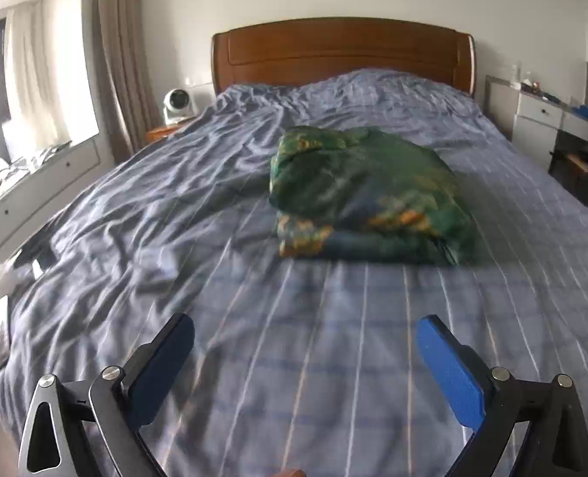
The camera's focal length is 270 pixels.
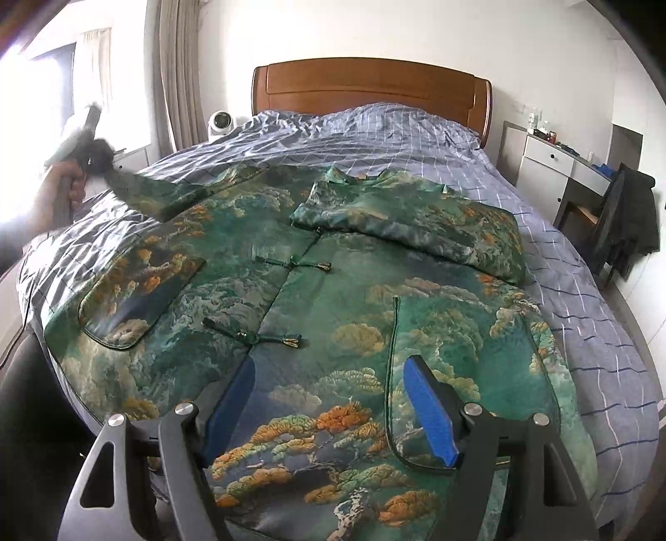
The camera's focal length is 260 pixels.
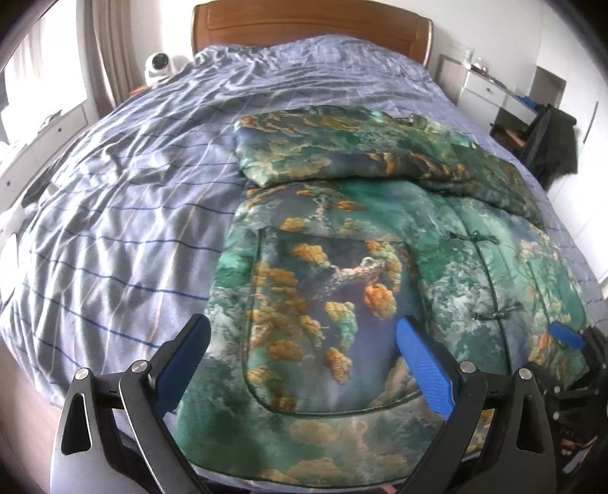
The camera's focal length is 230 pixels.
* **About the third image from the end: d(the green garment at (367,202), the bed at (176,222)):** 31.0 centimeters
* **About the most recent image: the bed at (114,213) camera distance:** 23.7 centimeters
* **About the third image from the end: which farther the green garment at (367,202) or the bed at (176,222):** the bed
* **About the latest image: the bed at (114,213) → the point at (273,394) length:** 29.3 centimeters
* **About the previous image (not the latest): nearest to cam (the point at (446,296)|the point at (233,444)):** the point at (233,444)
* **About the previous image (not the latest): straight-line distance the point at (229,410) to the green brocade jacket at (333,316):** 13.9 centimeters
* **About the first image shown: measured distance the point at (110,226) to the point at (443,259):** 55.8 centimeters
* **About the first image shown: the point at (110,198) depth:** 52.9 centimeters
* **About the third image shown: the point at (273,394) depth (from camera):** 13.0 centimeters
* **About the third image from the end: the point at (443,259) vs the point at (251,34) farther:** the point at (251,34)
